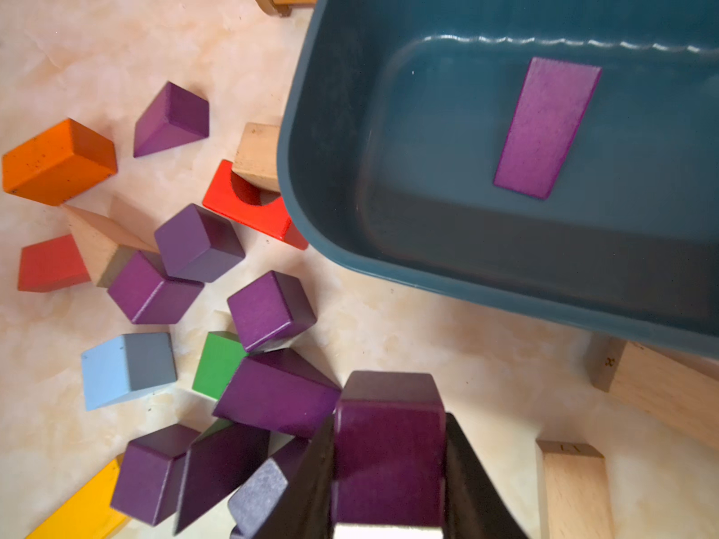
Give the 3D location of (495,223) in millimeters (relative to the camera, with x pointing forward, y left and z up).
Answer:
(158, -75, 24)

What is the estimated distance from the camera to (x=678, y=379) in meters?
0.118

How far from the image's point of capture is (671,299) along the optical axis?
0.428ft

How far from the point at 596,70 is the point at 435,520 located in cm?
16.5

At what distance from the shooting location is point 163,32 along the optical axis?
0.838 ft

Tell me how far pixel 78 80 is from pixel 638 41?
40.7cm

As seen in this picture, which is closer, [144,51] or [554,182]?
[554,182]

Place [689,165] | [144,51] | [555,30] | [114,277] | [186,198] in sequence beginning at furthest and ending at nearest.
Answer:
[144,51] → [186,198] → [114,277] → [555,30] → [689,165]

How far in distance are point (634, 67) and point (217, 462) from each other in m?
0.278

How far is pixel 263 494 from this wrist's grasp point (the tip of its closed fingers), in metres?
0.084

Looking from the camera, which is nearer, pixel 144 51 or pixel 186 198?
pixel 186 198

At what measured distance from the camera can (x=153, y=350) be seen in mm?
192

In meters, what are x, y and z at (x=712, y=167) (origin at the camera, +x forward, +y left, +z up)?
(0.132, -0.175, 0.047)

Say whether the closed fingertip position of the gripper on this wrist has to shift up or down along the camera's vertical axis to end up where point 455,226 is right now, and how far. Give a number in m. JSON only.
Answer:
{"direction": "up", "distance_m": 0.070}

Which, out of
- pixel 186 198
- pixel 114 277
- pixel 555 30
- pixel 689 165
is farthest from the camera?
pixel 186 198

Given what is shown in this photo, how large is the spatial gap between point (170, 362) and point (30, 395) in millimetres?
112

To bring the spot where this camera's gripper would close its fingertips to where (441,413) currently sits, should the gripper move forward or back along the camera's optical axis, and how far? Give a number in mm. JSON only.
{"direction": "back", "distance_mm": 17}

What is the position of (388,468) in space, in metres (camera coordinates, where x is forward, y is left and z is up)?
(0.080, -0.008, -0.048)

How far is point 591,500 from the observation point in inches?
4.74

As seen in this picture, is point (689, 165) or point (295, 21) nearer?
point (689, 165)

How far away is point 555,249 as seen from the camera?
148mm

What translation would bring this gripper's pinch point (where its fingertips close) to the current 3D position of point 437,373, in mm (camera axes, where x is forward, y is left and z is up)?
(61, -33, -4)

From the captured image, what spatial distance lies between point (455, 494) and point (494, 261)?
4.31 inches

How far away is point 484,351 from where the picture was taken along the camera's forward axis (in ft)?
0.501

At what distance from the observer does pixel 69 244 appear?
0.725 ft

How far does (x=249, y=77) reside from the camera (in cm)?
22.5

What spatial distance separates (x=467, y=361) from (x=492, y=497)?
0.307ft
